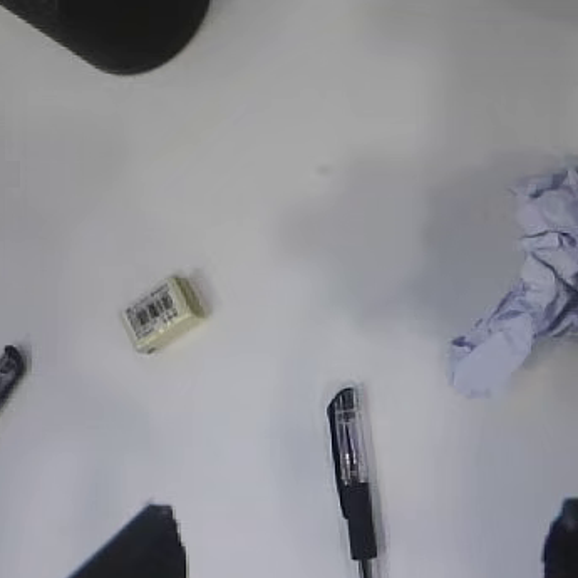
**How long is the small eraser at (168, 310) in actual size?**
Around 1.4 inches.

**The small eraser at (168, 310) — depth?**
Around 14.2 inches.

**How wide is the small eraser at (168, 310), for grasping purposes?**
Around 0.9 inches.

